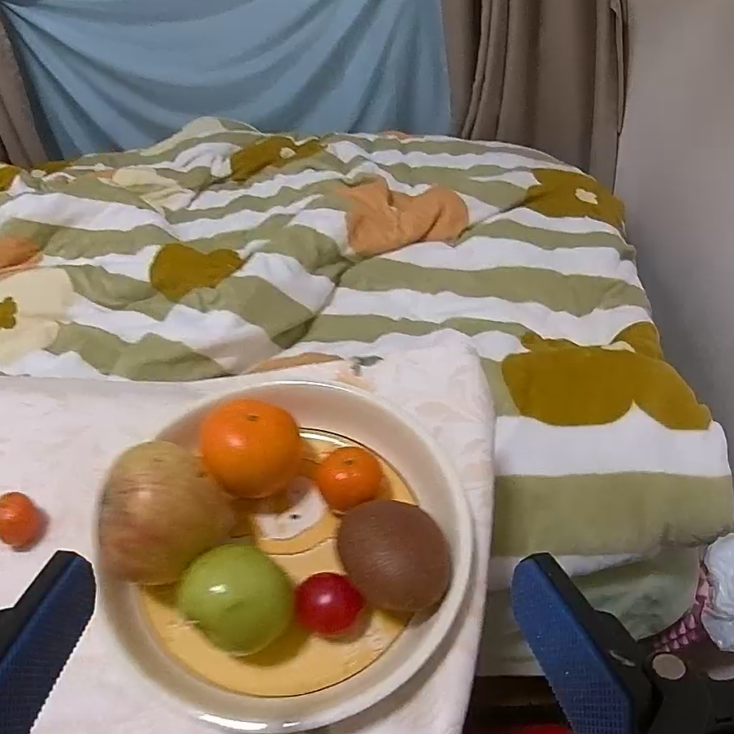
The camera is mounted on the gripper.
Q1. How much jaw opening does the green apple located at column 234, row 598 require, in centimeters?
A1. It's about 5.2 centimeters across.

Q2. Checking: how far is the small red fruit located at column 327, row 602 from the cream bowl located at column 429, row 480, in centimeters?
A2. It comes to 8.6 centimeters.

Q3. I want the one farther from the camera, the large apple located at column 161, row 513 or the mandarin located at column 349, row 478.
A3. The mandarin is further.

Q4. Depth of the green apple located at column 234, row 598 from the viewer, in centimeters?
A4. It's roughly 20.2 centimeters from the lens.

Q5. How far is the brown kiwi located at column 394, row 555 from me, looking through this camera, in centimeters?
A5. Roughly 20.8 centimeters from the viewpoint.

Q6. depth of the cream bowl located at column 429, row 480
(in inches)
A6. I'd estimate 10.2 inches.

